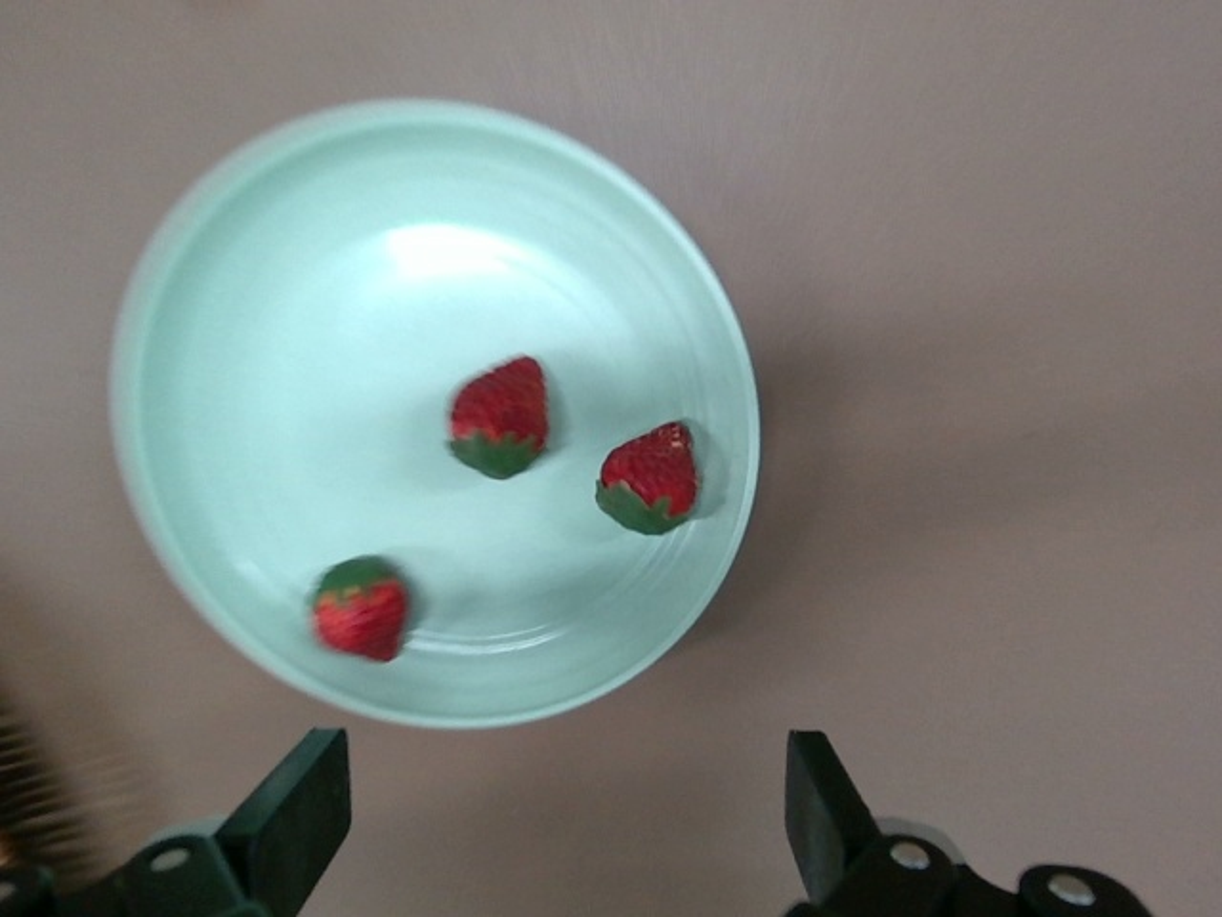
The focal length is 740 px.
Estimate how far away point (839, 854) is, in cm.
11.5
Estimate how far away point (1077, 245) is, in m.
0.234
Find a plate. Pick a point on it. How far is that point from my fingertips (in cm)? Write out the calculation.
Where the fingertips would meet: at (570, 746), depth ≈ 16.4 cm
Plate: at (325, 325), depth ≈ 23.9 cm
Ahead = object depth - fingertip depth = 23.9 - 16.4 = 7.5 cm
Right of the fingertips ≈ -8.4 cm
Down from the fingertips ≈ -10.8 cm
Straight-line distance = sqrt(ahead^2 + right^2 + down^2) = sqrt(7.5^2 + (-8.4)^2 + (-10.8)^2) = 15.6 cm
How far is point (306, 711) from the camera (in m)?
0.285
